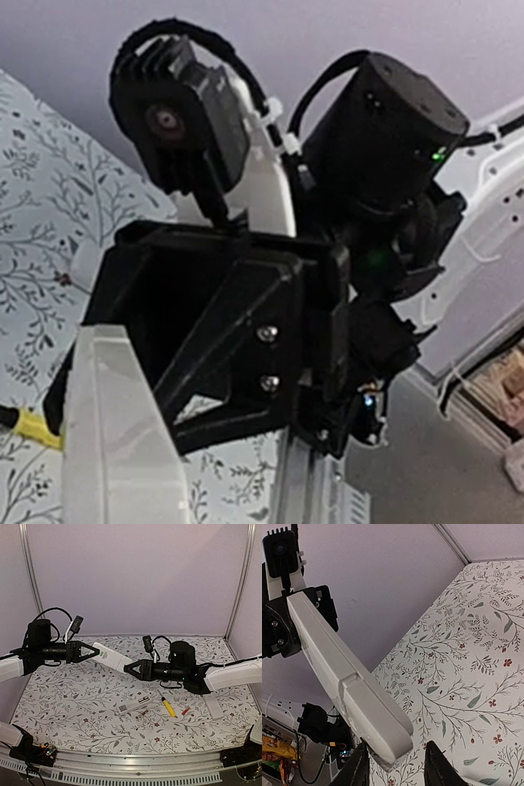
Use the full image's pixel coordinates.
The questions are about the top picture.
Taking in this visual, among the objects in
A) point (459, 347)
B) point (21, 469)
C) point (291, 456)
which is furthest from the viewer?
point (459, 347)

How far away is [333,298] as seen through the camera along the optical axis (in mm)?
248

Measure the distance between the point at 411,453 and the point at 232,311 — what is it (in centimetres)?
63.2

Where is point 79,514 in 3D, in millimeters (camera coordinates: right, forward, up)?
(-20, 68, -29)

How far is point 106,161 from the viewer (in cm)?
75.2

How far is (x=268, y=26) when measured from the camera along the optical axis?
2.440 feet

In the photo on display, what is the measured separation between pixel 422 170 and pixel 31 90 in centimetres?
66.0

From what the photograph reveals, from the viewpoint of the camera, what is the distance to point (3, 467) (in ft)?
1.27

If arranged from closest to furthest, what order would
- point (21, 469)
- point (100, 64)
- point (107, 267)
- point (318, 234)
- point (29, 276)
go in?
1. point (107, 267)
2. point (318, 234)
3. point (21, 469)
4. point (29, 276)
5. point (100, 64)

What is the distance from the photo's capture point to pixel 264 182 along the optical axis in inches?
10.05

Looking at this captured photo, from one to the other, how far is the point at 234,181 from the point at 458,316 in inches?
29.50

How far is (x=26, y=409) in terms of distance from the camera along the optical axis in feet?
1.36

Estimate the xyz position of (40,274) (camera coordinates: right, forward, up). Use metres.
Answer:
(-0.190, 0.541, -0.012)

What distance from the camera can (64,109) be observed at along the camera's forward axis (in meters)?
0.81

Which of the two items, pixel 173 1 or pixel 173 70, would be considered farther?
pixel 173 1

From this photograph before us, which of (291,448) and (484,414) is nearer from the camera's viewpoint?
(291,448)

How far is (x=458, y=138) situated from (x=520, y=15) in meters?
0.54

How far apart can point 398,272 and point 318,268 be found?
0.12 m

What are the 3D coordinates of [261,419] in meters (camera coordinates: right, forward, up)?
(0.001, 0.233, -0.057)

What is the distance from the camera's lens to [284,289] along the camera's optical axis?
0.22 m

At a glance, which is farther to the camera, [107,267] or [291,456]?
[291,456]

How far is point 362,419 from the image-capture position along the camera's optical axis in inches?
28.91

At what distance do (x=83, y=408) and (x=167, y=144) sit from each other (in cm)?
14.5
